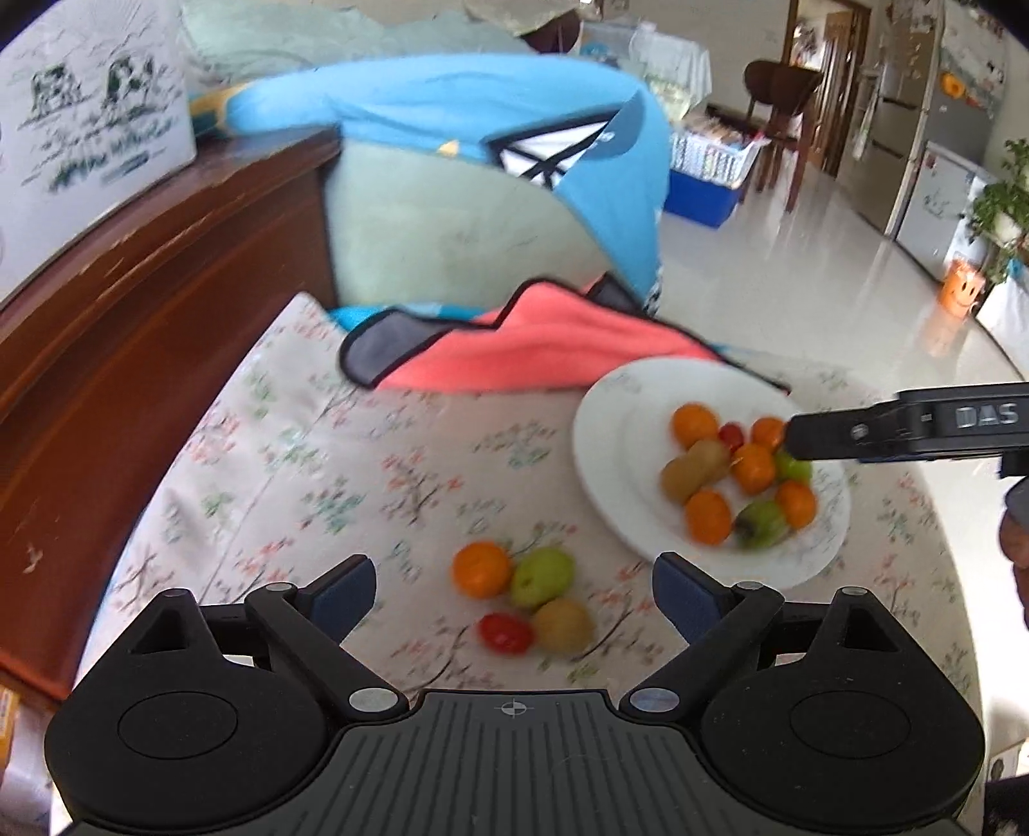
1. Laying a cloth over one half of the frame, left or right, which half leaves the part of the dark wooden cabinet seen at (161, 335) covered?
Left.
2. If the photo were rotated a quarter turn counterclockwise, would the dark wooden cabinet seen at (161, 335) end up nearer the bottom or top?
Bottom.
